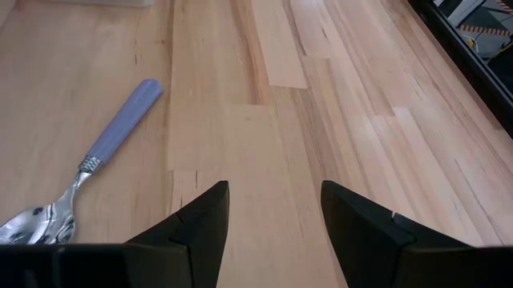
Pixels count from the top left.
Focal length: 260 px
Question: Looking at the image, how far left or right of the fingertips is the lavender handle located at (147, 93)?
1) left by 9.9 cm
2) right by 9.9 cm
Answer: 1)

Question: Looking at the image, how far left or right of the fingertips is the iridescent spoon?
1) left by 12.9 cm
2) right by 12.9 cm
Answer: 1)

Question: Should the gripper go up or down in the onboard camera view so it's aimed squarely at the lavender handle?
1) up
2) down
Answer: 1)

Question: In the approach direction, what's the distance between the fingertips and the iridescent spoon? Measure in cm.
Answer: 2.2 cm

